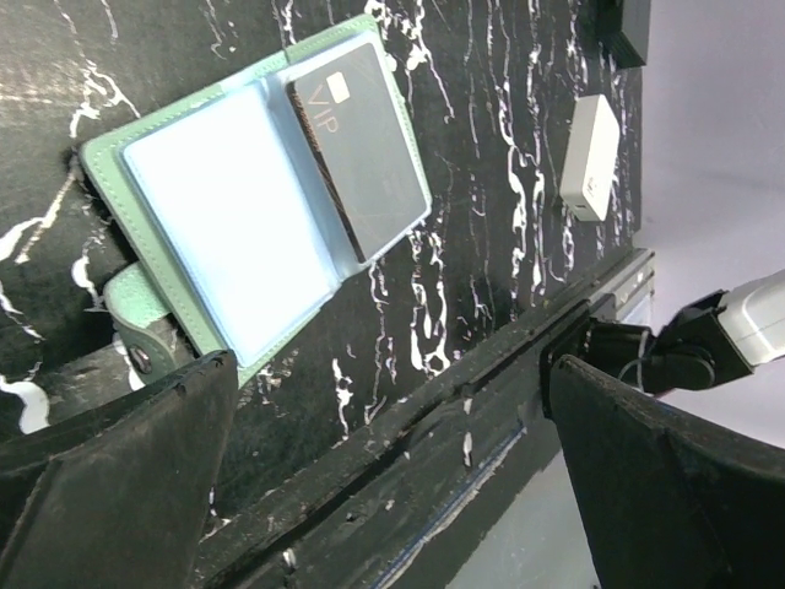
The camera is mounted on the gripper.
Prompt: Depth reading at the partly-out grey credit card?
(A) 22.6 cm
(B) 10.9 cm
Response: A

